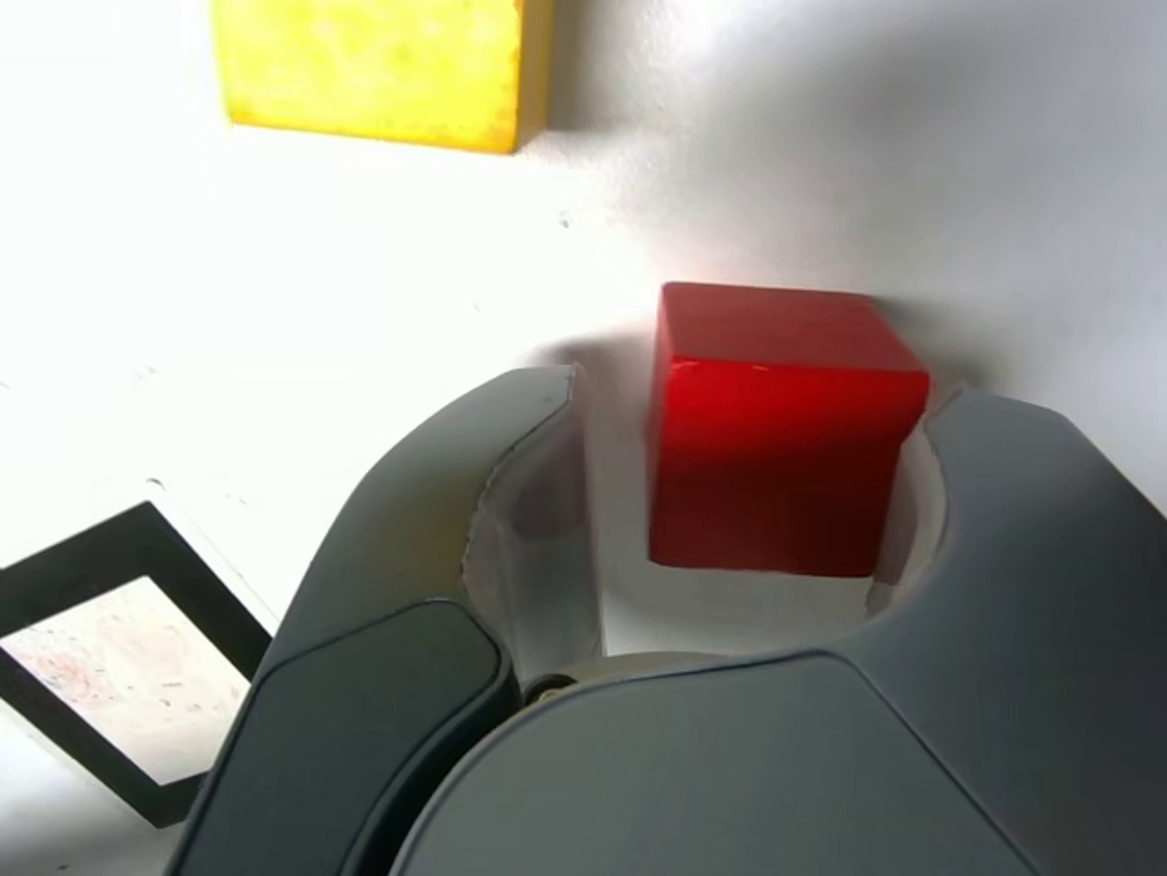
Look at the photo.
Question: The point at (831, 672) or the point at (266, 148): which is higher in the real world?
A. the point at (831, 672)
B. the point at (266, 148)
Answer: A. the point at (831, 672)

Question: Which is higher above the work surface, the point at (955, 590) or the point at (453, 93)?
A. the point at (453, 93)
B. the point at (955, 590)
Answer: B. the point at (955, 590)

